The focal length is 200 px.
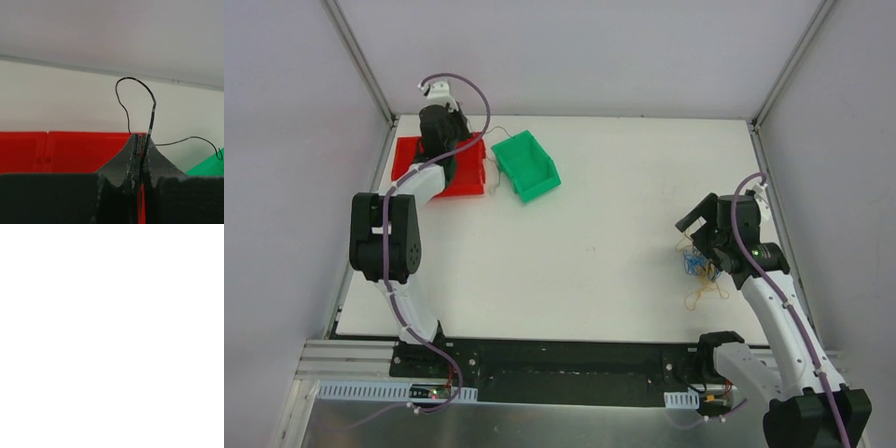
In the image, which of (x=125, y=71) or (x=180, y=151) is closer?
(x=180, y=151)

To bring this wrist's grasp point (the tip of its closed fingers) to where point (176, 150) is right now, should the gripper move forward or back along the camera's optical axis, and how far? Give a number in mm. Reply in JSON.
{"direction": "forward", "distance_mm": 176}

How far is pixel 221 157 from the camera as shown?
0.244 m

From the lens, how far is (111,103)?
0.363m

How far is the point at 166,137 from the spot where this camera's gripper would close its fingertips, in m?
0.200

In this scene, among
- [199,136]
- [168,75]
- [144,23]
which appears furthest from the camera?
[168,75]

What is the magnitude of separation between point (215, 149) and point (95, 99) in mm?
225

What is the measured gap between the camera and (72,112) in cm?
35.1

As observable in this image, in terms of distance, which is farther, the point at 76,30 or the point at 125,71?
the point at 125,71

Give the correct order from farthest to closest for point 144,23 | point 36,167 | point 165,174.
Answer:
point 144,23 → point 36,167 → point 165,174

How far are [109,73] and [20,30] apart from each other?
0.160 m

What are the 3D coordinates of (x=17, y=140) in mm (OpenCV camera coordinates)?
(-105, 33, 248)

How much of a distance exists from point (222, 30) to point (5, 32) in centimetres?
35.2

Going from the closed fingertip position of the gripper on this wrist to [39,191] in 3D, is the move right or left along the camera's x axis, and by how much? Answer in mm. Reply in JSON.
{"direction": "left", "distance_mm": 34}

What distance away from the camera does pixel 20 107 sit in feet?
1.154

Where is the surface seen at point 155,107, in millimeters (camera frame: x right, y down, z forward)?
(80, -8, 361)

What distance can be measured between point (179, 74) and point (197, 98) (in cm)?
6.0

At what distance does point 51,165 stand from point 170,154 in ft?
0.599

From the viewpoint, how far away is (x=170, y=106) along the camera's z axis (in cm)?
36.4

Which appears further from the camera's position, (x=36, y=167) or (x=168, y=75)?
(x=168, y=75)

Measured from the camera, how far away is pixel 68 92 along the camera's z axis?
37.1 cm

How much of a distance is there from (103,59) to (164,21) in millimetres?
135

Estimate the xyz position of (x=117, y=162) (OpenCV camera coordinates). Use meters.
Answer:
(0.002, 0.023, 0.091)

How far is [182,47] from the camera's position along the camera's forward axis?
0.334m

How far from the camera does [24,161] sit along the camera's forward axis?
286 mm

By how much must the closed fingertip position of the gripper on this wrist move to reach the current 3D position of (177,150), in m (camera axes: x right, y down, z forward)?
(0.087, 0.044, 0.177)

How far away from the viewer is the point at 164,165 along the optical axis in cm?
8.5
